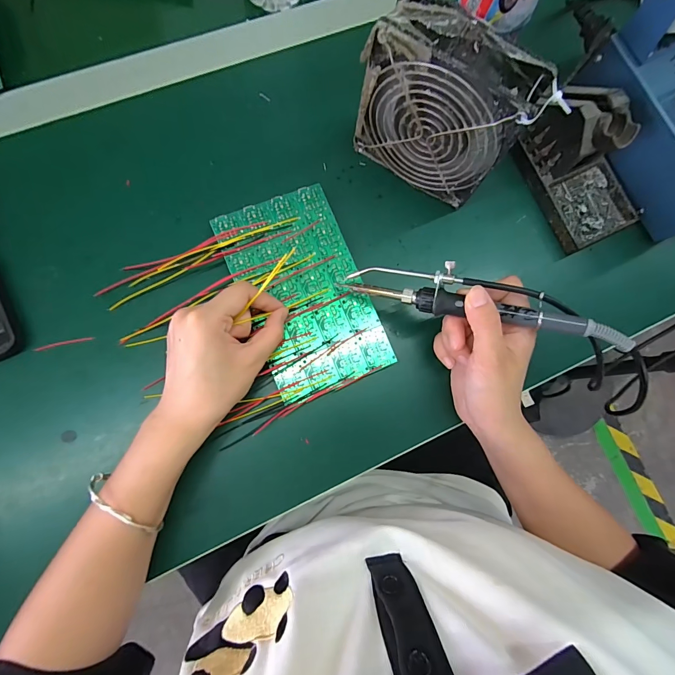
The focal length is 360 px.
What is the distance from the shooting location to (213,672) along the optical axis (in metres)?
0.184

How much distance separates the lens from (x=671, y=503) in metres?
1.085

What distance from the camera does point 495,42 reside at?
23.4cm

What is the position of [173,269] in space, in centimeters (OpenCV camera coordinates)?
(-13.9, -5.8, 30.7)

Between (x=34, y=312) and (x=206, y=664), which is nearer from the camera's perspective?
(x=206, y=664)

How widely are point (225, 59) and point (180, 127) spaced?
0.083 metres

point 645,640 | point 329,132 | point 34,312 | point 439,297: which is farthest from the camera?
point 329,132

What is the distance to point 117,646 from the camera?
0.821ft

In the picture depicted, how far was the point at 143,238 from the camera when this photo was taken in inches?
12.48

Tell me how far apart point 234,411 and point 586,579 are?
263mm

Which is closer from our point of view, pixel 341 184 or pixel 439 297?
pixel 439 297

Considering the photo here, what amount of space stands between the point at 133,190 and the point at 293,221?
144 mm

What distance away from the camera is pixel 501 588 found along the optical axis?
0.183 metres

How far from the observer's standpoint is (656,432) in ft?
3.753

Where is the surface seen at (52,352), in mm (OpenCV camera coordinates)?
(-234, 13, 299)

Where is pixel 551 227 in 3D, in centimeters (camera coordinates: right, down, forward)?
(21.1, -10.8, 34.8)

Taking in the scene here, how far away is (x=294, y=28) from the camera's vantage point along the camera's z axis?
1.192ft

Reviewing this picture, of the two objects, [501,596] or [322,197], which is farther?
[322,197]

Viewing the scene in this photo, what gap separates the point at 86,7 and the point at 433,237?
0.415 m

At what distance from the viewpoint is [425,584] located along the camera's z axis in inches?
7.73

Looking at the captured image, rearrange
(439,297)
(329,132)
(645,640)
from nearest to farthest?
(645,640), (439,297), (329,132)

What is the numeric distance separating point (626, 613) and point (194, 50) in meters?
0.535

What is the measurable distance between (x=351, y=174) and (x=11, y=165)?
29.3cm
